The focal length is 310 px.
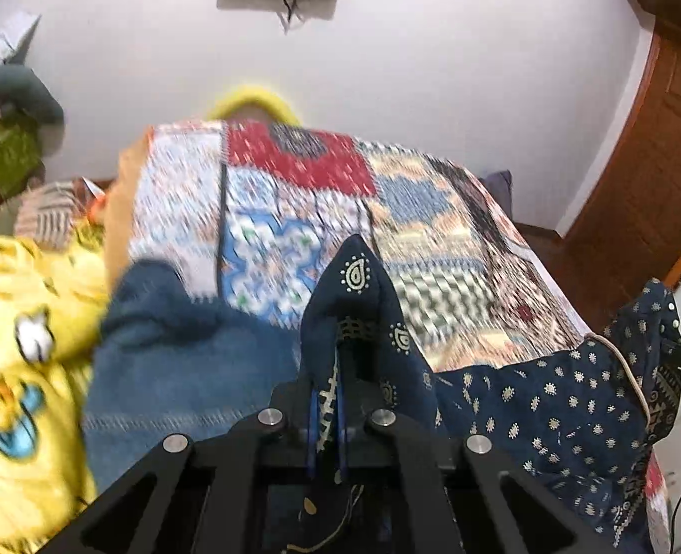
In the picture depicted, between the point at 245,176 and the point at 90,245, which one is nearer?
the point at 90,245

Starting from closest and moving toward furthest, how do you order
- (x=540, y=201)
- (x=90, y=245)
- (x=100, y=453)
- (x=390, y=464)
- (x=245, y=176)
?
1. (x=390, y=464)
2. (x=100, y=453)
3. (x=90, y=245)
4. (x=245, y=176)
5. (x=540, y=201)

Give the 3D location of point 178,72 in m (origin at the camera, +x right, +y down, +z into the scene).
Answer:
(-0.576, -0.741, 0.812)

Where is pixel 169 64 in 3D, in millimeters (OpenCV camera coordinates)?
(-603, -765, 780)

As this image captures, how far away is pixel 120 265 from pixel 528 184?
1.90 metres

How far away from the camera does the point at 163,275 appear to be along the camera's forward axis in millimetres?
240

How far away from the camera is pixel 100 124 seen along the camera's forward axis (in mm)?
833

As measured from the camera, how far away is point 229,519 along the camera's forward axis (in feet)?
0.13

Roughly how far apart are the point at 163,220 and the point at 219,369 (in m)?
0.16

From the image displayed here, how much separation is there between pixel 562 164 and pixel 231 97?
1.82m

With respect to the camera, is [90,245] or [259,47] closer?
[90,245]

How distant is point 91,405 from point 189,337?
114mm

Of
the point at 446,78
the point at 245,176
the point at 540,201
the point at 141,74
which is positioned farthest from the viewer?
the point at 540,201

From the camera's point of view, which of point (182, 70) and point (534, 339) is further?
point (182, 70)

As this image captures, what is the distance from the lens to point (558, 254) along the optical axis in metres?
1.73

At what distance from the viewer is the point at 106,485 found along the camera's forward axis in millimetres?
141

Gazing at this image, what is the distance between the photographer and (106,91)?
753 millimetres

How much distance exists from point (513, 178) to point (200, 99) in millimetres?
1580

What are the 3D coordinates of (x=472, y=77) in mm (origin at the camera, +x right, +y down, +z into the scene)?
(575, -847, 1025)

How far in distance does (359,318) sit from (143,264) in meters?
0.24

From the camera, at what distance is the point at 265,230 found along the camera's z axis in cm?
33.9

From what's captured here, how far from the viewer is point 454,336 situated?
31.2cm

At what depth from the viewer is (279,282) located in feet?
1.17
